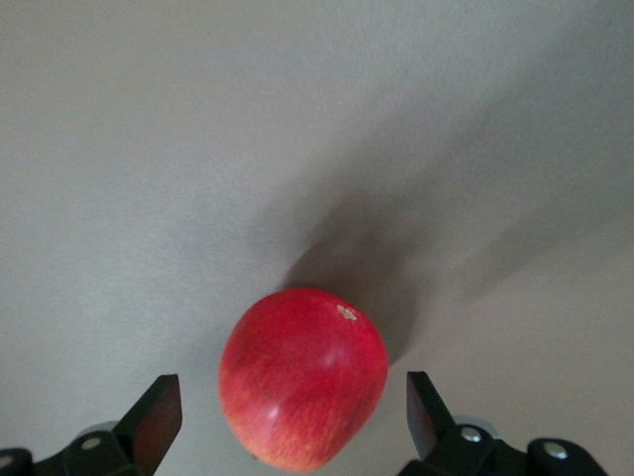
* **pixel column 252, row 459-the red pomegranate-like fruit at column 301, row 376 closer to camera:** the red pomegranate-like fruit at column 301, row 376
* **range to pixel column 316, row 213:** 0.19 m
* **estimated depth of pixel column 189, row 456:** 0.25 m
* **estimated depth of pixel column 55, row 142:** 0.20 m
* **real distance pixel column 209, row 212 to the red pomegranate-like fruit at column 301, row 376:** 0.10 m
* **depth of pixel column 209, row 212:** 0.20 m
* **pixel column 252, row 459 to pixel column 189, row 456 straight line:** 0.04 m
